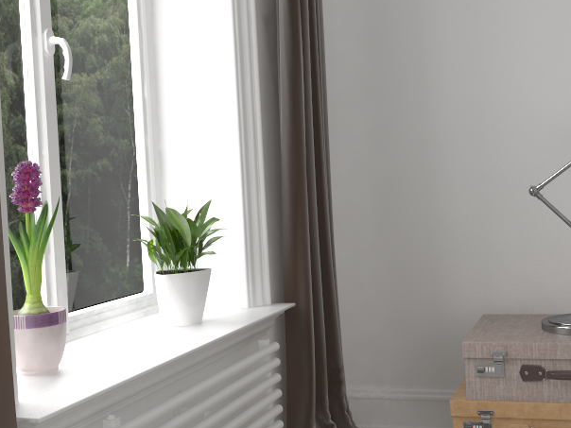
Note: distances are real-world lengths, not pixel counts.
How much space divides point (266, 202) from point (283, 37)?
0.55 metres

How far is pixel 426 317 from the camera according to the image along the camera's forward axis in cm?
334

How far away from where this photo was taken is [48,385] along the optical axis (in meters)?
1.78

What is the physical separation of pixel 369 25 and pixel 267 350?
4.97ft

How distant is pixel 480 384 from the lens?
8.42 ft

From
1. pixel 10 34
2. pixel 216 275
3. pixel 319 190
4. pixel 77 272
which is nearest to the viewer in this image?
pixel 10 34

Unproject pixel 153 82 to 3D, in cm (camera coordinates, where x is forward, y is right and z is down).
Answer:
(277, -43, -43)

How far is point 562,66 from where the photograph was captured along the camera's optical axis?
10.2 feet

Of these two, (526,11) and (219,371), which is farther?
(526,11)

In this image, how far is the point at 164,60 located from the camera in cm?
276

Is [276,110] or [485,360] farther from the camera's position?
[276,110]

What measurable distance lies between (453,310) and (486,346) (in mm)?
752

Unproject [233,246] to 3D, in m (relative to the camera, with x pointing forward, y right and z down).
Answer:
(2.71, -0.16, 0.10)

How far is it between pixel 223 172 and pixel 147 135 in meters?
0.28

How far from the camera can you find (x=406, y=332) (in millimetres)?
3370

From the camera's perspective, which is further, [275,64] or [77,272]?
[275,64]

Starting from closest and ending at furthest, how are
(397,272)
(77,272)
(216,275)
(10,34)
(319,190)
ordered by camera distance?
1. (10,34)
2. (77,272)
3. (216,275)
4. (319,190)
5. (397,272)

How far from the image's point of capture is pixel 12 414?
1.44m

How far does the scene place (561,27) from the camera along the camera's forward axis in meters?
3.09

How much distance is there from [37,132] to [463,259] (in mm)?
1746

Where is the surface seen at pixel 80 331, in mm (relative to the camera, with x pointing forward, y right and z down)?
(2354, -559, 321)

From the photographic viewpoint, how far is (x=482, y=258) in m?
3.25

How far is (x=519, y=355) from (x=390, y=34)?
1.44 m
